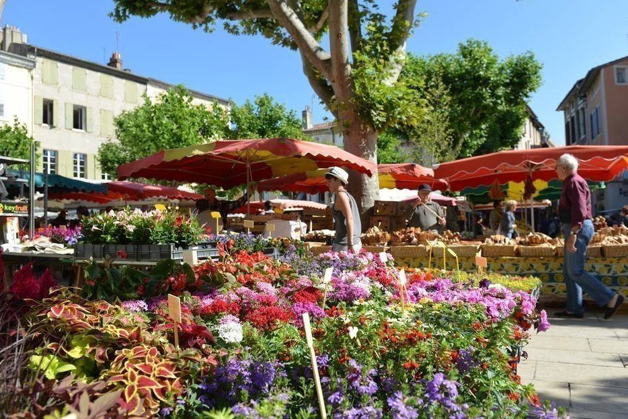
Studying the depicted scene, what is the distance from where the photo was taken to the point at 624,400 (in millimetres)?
3474

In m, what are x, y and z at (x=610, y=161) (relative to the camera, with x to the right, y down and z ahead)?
(5.30, -0.85, 9.34)

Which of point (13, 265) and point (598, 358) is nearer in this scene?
point (598, 358)

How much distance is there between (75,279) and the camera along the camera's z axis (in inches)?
234

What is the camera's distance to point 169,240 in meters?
5.17

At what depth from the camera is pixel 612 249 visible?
21.4ft

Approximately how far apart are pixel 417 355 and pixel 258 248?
342cm

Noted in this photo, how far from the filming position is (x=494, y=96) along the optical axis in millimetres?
30432

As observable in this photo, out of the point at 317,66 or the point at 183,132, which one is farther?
the point at 183,132

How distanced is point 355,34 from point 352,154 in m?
3.18

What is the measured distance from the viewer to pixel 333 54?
28.7 ft

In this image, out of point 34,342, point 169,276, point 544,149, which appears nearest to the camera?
point 34,342

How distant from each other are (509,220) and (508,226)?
0.13 meters

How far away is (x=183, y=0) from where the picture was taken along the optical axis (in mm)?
10565

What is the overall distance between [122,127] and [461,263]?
89.7 feet

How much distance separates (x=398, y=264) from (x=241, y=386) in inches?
200

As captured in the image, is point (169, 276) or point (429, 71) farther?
point (429, 71)

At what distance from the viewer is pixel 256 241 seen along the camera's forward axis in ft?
18.3

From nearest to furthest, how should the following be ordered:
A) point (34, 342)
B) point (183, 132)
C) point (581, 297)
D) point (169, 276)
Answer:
point (34, 342)
point (169, 276)
point (581, 297)
point (183, 132)

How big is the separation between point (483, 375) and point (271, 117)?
2980 cm

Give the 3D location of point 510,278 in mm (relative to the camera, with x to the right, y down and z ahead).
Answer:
(1959, 683, 5178)

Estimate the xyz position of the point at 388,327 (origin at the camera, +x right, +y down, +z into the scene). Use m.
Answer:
(0.35, 0.56, 2.45)

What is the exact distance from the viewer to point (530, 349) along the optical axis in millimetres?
4977
